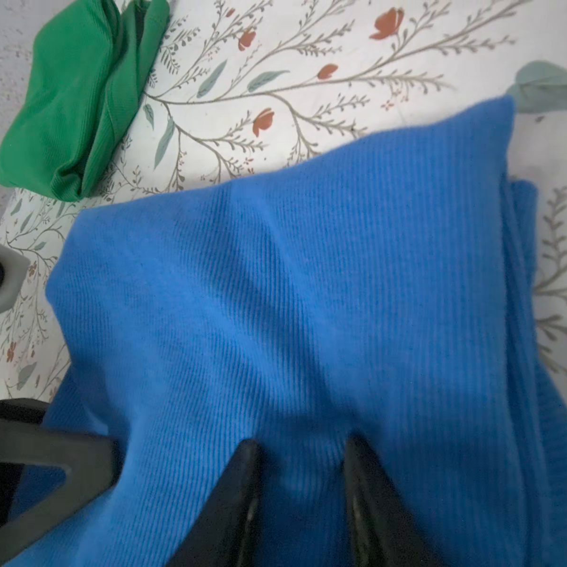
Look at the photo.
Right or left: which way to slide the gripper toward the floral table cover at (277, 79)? left
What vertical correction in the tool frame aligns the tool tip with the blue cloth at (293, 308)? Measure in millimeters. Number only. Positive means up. 32
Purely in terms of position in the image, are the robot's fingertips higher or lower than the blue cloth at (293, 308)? lower
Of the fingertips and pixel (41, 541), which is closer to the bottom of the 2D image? pixel (41, 541)
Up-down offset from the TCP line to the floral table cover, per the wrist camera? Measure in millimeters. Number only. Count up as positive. 100
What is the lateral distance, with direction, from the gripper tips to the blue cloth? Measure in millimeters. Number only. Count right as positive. -2
